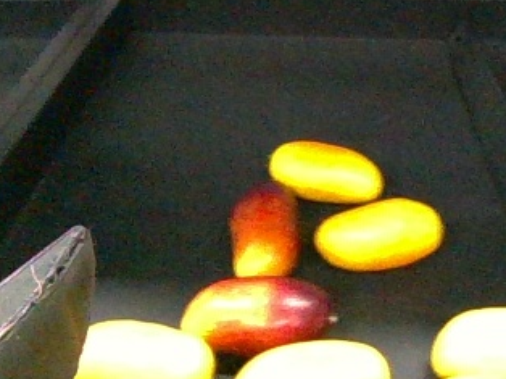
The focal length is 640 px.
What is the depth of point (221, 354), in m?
0.50
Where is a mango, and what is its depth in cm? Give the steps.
Pixel: (387, 233)
Edge pixels: (320, 253), (440, 220)
Apparent span = sqrt((440 - 320)^2 + (253 - 220)^2) = 124 px
Physical span: about 11.6 cm
Distance from the camera = focal length * physical span / apparent span = 640 * 11.6 / 124 = 59.9 cm
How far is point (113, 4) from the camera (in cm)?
95.0
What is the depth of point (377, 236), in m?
0.58
